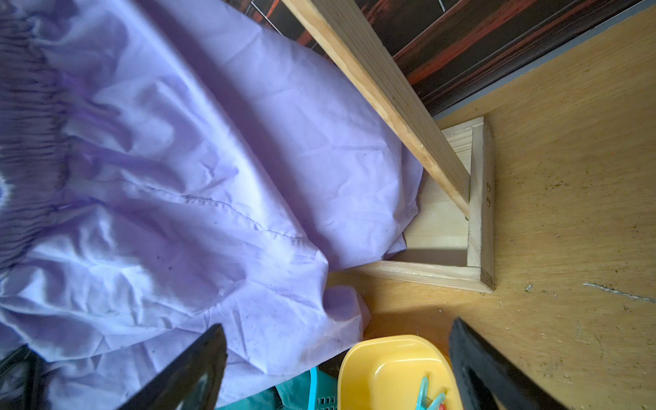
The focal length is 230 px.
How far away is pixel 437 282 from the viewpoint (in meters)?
0.33

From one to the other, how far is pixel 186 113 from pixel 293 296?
8.13 inches

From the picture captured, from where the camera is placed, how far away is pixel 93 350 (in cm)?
21.7

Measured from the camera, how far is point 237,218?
231mm

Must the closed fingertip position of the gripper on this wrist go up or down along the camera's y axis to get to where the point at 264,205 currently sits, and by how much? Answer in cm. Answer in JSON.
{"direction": "up", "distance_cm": 4.9}

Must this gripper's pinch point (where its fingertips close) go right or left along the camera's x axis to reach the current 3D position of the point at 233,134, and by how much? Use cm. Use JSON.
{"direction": "left", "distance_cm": 8.7}

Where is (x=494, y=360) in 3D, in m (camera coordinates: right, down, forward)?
(0.049, 0.044, 0.070)

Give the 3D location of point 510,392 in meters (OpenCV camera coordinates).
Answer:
(0.047, 0.047, 0.061)

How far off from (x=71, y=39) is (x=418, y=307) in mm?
446

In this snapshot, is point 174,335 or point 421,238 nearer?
point 174,335

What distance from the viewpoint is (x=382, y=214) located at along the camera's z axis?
299 mm

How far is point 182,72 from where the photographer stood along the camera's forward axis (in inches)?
7.09

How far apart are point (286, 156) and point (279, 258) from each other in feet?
0.34

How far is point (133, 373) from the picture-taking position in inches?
9.55

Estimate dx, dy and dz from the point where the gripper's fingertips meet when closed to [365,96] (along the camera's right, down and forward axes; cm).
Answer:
(2.7, -13.6, 10.1)

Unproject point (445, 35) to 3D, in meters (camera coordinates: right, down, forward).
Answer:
(0.190, -0.264, 0.387)

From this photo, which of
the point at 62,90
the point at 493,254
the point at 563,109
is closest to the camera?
the point at 62,90

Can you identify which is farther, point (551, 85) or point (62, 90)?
point (551, 85)

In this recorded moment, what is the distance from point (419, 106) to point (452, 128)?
0.619ft

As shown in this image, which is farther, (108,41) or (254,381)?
(254,381)

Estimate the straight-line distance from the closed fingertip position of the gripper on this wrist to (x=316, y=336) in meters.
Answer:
0.21

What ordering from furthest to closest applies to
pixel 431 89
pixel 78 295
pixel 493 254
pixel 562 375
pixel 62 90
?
1. pixel 431 89
2. pixel 493 254
3. pixel 562 375
4. pixel 78 295
5. pixel 62 90

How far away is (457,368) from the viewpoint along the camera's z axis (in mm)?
91

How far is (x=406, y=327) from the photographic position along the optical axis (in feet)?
1.15

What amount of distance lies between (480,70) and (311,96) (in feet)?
1.26

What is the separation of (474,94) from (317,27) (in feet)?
1.39

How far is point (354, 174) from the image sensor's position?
0.27 metres
